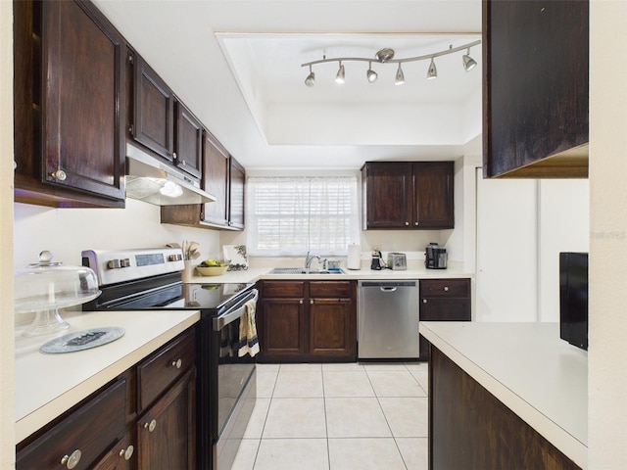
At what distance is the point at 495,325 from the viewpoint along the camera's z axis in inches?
45.3

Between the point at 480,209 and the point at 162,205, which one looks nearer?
the point at 162,205

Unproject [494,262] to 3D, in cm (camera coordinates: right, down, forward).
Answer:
(189, 29, 303)

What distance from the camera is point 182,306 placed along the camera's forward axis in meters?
1.39

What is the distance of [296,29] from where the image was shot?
4.41 ft

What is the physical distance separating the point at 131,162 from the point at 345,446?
1929 millimetres

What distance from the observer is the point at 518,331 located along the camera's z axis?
1063 millimetres

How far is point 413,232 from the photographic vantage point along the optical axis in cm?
347

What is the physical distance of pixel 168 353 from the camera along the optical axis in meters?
1.10

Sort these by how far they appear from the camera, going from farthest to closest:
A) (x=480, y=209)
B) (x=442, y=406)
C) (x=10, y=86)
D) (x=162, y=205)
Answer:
1. (x=480, y=209)
2. (x=162, y=205)
3. (x=442, y=406)
4. (x=10, y=86)

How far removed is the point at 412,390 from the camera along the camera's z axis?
2.37m

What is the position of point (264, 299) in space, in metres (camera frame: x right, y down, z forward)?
(-0.49, 0.63, 2.86)

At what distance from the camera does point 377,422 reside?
1.95 metres

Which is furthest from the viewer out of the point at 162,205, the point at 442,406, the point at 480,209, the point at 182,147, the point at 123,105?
the point at 480,209

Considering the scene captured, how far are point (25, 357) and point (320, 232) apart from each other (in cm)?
287

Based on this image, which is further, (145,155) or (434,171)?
(434,171)

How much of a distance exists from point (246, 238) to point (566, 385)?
317cm

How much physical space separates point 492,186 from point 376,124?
56.6 inches

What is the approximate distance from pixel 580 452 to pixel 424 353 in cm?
256

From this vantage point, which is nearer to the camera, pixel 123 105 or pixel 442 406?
pixel 442 406

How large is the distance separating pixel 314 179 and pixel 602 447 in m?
3.29

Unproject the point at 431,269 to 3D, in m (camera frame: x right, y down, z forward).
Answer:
(1.31, 0.39, 3.23)

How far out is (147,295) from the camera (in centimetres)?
168
